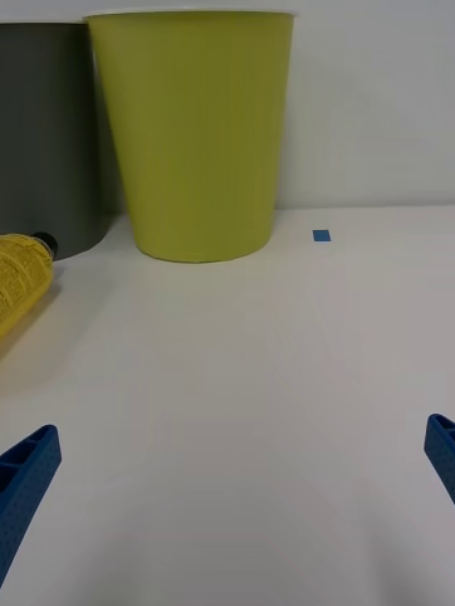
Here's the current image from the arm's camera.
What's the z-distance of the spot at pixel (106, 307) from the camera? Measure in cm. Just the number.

43.4

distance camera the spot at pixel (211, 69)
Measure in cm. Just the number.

40.9

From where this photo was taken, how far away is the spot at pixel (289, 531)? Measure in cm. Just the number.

22.9

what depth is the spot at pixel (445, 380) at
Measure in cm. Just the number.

32.1

